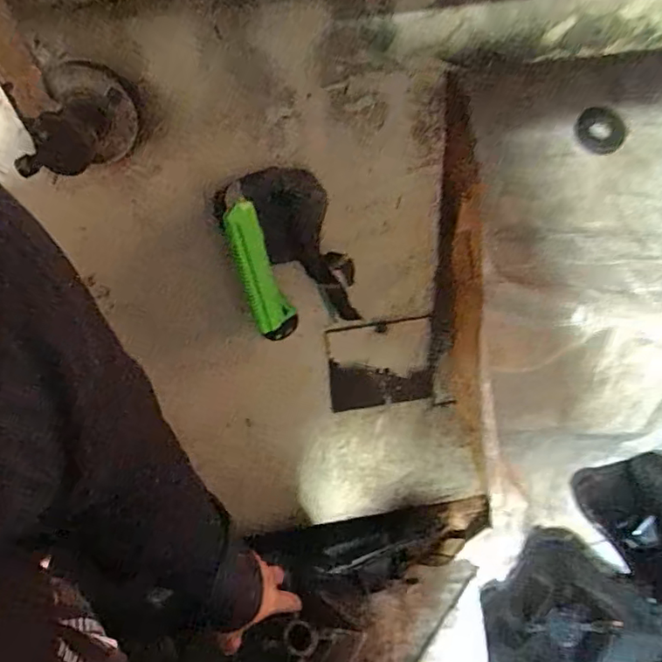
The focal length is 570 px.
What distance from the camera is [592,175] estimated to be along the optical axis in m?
0.798

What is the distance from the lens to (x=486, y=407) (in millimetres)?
616

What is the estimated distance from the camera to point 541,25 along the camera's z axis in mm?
467

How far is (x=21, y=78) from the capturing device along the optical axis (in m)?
0.354

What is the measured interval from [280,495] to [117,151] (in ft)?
1.556

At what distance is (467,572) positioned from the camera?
2.489 feet

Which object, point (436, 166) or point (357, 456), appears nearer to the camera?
point (436, 166)

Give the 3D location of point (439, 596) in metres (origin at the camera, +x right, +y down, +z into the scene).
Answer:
(0.142, 0.348, 0.745)

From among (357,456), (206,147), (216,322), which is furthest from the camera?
(357,456)

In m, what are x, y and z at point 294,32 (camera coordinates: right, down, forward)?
(-0.027, -0.225, 0.429)

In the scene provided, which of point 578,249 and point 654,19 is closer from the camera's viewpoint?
point 654,19

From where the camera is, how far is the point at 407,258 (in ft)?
1.876

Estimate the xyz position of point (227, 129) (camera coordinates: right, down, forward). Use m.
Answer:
(-0.086, -0.168, 0.474)

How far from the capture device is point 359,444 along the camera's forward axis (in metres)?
0.713

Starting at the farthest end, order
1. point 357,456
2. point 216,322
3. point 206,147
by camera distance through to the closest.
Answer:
1. point 357,456
2. point 216,322
3. point 206,147

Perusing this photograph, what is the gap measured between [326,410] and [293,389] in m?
0.049

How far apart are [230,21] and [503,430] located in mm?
535

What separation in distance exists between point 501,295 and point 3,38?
0.518 m

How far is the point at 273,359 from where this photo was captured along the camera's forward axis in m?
0.623

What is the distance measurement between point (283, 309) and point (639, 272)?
47.0 cm

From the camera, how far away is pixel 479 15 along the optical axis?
451 millimetres

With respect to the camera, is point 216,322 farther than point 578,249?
No

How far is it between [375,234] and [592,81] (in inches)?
19.29
